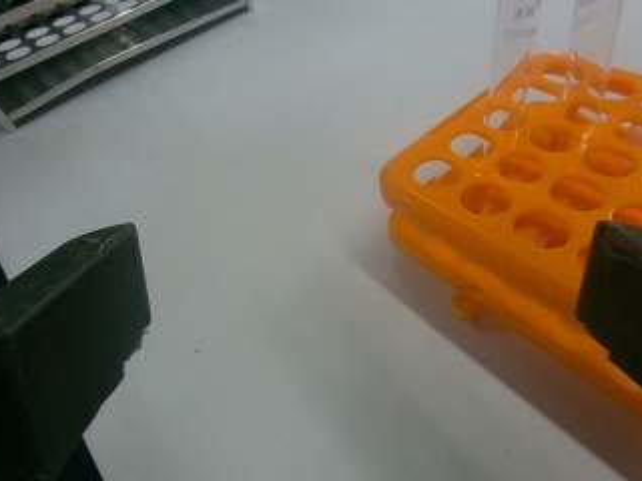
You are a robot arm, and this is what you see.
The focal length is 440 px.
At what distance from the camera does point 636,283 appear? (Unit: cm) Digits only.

7

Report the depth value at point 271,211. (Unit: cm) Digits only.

24

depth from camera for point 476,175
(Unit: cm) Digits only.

16

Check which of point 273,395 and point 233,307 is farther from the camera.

point 233,307

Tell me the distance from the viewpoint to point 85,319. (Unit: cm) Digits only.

7

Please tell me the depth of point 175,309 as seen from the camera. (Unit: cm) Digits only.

21

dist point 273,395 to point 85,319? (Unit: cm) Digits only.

12

